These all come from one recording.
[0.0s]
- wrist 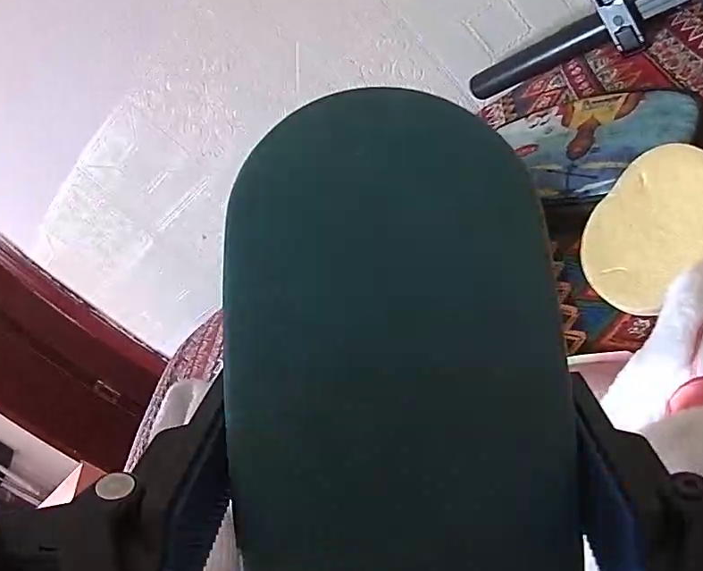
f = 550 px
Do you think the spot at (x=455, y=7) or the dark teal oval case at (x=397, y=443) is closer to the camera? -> The dark teal oval case at (x=397, y=443).
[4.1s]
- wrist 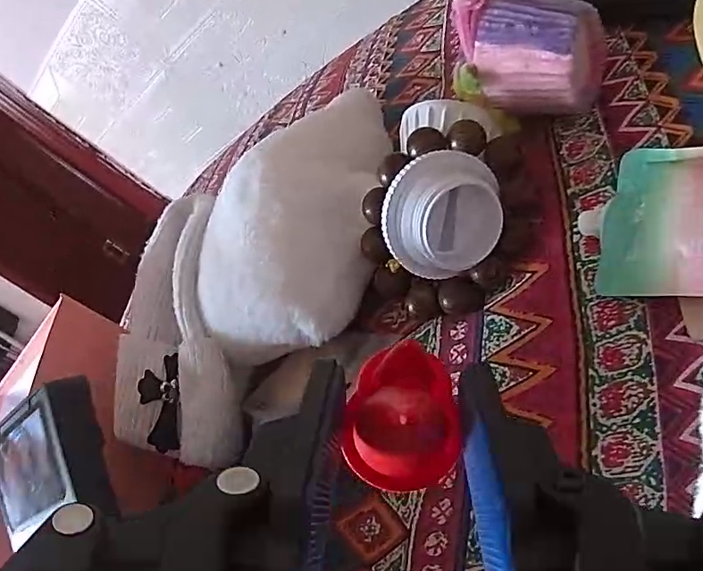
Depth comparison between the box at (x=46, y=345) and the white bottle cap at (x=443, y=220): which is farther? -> The box.
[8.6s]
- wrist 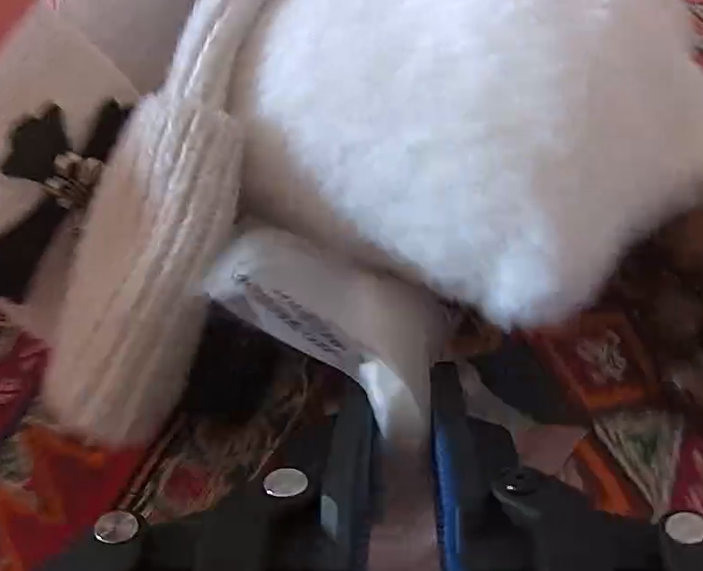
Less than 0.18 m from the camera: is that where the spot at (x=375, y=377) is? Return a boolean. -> True
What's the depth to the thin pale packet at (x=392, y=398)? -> 0.109 m.
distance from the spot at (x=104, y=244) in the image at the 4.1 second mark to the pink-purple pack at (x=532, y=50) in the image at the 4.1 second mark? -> 1.818 m.
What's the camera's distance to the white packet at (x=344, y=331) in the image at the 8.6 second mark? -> 0.115 m.
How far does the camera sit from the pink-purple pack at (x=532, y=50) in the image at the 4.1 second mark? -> 0.241 m.
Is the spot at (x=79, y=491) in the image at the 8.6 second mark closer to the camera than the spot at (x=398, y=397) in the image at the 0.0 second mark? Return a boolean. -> False
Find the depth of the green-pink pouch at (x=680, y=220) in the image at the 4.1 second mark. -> 0.192 m.
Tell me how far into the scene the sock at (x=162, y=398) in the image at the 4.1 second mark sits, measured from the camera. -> 0.334 m.
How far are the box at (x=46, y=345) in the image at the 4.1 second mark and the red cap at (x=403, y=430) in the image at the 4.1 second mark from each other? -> 0.347 m.
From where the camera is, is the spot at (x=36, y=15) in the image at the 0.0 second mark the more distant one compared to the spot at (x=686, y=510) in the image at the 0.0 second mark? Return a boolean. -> True
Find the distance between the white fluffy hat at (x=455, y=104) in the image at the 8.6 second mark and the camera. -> 0.111 m.
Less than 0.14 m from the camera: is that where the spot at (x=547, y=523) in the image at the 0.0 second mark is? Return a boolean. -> True
